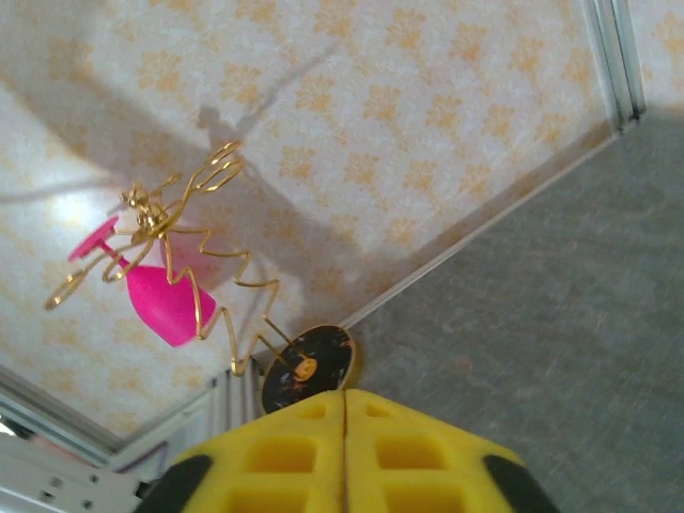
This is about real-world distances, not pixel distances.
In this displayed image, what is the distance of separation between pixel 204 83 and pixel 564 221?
48.3cm

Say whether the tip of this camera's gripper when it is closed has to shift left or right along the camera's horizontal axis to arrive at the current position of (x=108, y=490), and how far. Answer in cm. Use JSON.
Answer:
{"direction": "left", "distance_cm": 19.1}

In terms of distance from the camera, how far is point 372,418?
0.076 metres

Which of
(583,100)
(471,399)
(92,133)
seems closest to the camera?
(471,399)

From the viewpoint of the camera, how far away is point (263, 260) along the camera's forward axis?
63.2 cm

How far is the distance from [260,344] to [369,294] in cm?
20.1

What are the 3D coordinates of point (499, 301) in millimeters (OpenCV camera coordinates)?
(182, 58, 494)

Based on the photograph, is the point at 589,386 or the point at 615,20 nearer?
the point at 589,386

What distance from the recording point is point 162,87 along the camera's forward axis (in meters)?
0.500

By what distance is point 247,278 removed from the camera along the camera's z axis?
2.096 ft

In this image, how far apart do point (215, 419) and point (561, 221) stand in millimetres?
562

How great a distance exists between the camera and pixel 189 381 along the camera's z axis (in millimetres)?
699

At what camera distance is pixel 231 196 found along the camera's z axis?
578 millimetres

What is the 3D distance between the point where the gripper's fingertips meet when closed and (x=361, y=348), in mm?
482

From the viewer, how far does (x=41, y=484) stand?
12.08 inches

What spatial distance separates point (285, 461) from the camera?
0.072 metres

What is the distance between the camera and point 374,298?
2.334 ft

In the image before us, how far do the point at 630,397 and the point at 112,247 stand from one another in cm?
58.3

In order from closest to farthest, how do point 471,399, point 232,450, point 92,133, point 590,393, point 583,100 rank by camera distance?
point 232,450 < point 590,393 < point 471,399 < point 92,133 < point 583,100

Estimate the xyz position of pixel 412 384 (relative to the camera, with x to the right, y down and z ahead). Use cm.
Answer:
(7.5, 15.0, 47.8)

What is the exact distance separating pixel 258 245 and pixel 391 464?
1.857 feet

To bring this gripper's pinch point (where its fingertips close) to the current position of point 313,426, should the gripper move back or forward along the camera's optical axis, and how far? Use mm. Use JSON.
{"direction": "back", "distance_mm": 21}

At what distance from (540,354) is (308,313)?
0.377 m

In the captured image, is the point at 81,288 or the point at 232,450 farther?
the point at 81,288

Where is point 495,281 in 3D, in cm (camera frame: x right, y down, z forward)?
(18.7, 3.6, 52.3)

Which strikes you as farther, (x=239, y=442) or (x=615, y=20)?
(x=615, y=20)

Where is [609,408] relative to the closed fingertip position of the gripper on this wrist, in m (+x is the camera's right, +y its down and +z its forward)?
(0.221, 0.096, 0.254)
